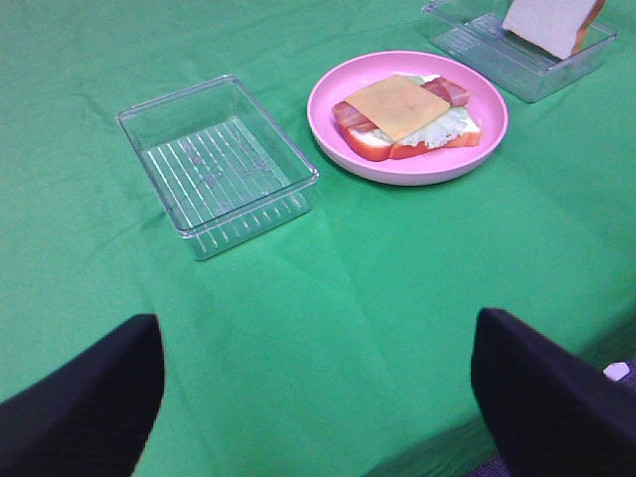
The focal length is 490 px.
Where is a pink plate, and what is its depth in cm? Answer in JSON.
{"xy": [442, 164], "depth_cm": 50.4}
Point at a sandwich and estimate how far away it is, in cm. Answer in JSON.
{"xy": [402, 116], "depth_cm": 51.2}
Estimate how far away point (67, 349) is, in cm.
38.9
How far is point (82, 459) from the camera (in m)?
0.082
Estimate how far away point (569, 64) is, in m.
0.558
